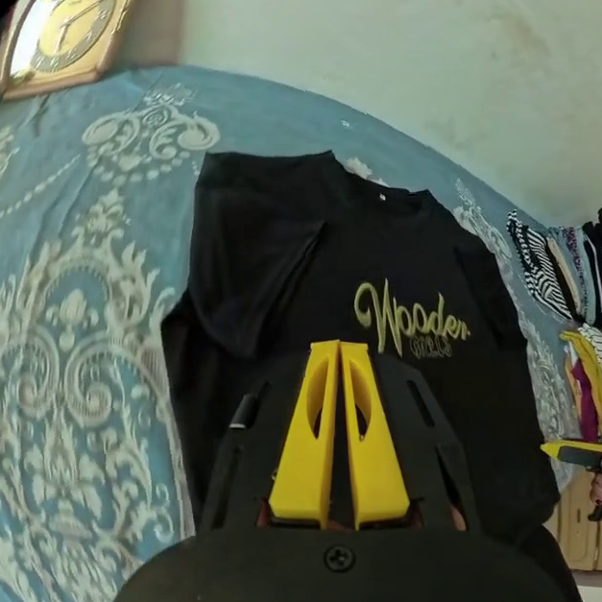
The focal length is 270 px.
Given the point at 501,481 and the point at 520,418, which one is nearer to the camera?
the point at 501,481

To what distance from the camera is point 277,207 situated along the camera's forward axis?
36.5 cm

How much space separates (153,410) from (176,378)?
0.119 ft

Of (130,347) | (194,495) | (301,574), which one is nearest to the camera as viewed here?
(301,574)

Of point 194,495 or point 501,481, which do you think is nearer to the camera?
point 194,495

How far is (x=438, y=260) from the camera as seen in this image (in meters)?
0.444

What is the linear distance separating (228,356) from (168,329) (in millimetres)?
67

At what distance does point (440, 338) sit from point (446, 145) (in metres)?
0.750

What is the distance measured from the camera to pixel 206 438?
209mm

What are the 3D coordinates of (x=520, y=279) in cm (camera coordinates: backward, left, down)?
(-59.6, -60.2, -8.8)

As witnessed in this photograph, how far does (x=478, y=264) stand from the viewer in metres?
0.497

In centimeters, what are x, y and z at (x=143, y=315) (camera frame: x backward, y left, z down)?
(-25.3, 16.0, 0.9)

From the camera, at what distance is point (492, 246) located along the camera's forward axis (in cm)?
59.8

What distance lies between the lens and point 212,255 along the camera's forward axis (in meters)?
0.293

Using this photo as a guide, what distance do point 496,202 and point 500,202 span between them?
49 millimetres

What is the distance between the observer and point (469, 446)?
0.288m

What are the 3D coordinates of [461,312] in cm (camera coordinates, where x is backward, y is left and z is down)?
(-40.4, -26.8, 1.1)

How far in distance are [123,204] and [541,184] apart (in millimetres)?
1348

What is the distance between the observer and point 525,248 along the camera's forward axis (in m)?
0.666

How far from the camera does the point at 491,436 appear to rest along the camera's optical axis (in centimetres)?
30.7

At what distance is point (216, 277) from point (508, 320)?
0.540 m

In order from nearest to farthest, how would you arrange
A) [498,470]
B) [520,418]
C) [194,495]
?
[194,495], [498,470], [520,418]

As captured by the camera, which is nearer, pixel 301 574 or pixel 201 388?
pixel 301 574
